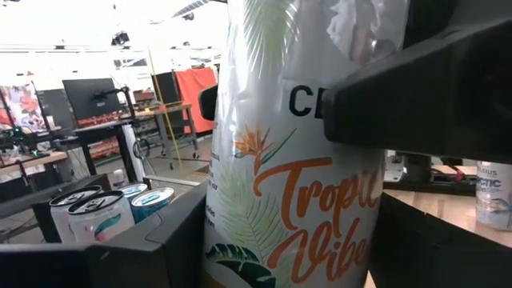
Input: Using a camera frame where z increases straight out from the lens, is the z value of the can @ (100, 215) smaller than that of the white canned beverage @ (296, 186)?
Output: No
Input: Subtracting the camera distance of the can @ (100, 215) from that of the white canned beverage @ (296, 186), is the result negative or positive?
Output: Negative
